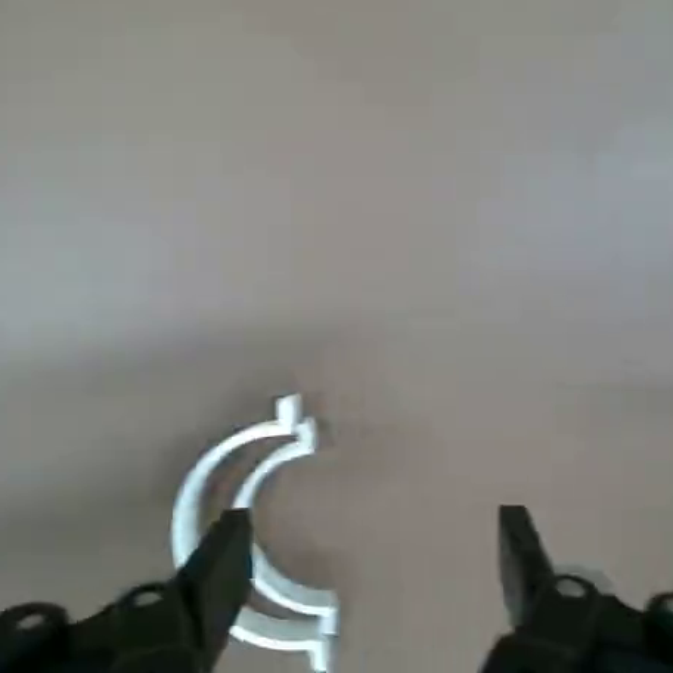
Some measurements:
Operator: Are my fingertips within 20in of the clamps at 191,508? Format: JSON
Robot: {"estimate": true}
